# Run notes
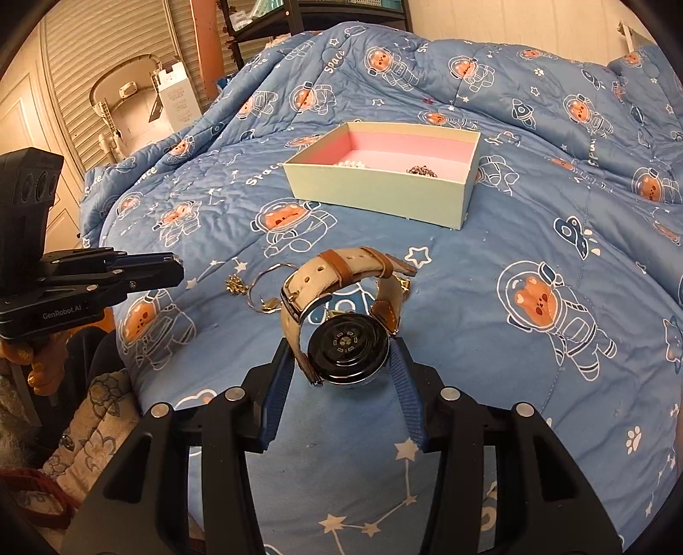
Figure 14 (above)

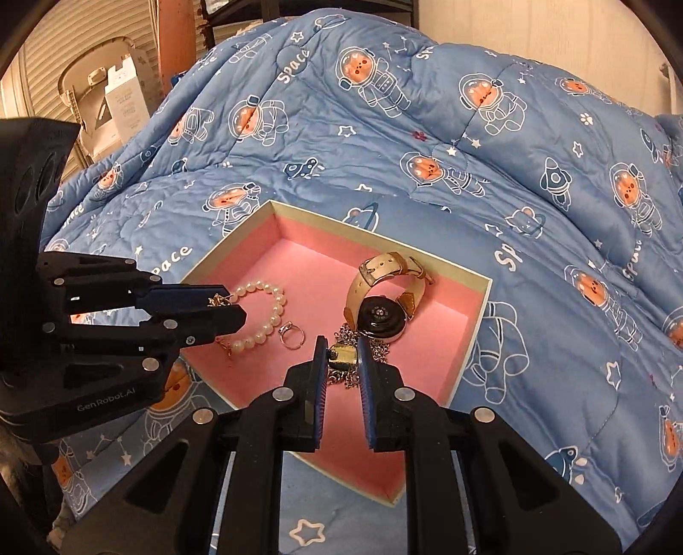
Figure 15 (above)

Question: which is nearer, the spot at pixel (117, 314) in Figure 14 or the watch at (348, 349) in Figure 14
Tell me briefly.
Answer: Looks like the watch at (348, 349) in Figure 14.

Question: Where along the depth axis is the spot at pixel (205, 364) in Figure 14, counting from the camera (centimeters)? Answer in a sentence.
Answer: It's about 16.0 cm away.

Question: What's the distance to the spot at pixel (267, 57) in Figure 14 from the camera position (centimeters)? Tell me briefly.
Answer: Somewhere near 50.9 cm.

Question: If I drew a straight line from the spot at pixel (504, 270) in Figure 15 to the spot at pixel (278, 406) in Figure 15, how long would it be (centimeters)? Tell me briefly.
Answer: ~20.1 cm

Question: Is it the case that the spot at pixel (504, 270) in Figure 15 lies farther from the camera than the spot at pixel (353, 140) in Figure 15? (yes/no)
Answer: no

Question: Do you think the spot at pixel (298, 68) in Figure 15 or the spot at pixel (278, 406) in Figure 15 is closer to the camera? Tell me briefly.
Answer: Going with the spot at pixel (278, 406) in Figure 15.

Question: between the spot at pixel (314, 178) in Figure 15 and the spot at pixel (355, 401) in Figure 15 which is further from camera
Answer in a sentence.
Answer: The spot at pixel (314, 178) in Figure 15 is farther.

